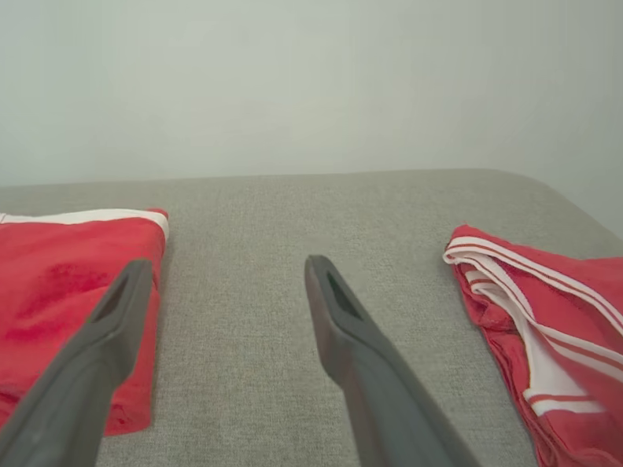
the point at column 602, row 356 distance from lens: 215 mm.
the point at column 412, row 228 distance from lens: 366 mm.
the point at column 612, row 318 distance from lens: 250 mm.
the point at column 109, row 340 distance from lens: 73 mm.
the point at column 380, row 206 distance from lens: 398 mm.
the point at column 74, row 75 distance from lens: 519 mm.
